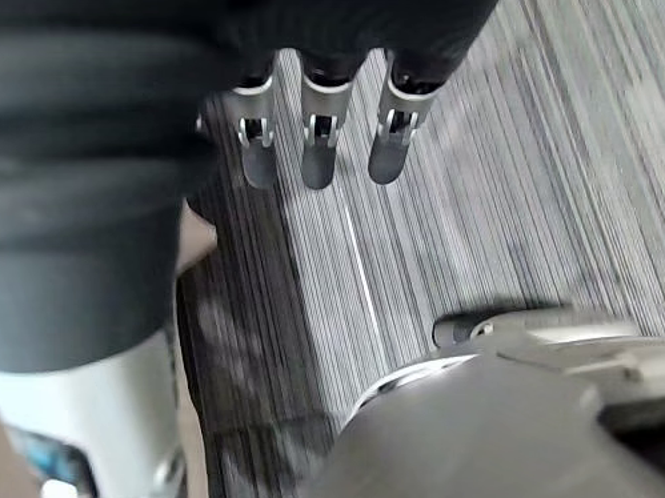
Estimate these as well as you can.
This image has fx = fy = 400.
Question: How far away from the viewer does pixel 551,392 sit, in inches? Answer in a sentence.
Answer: Pixel 551,392 sits 6.4 inches from the camera.

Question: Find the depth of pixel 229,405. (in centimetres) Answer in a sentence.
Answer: The z-distance from the camera to pixel 229,405 is 60.3 centimetres.

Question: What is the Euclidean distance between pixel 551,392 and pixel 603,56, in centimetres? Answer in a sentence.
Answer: In the real scene, pixel 551,392 and pixel 603,56 are separated by 59.2 centimetres, point to point.

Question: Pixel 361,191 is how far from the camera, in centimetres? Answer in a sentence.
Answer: From the lens, pixel 361,191 is about 61.9 centimetres away.

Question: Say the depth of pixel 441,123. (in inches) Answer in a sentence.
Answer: The distance between the lens and pixel 441,123 is 24.0 inches.

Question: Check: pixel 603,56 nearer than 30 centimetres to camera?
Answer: no

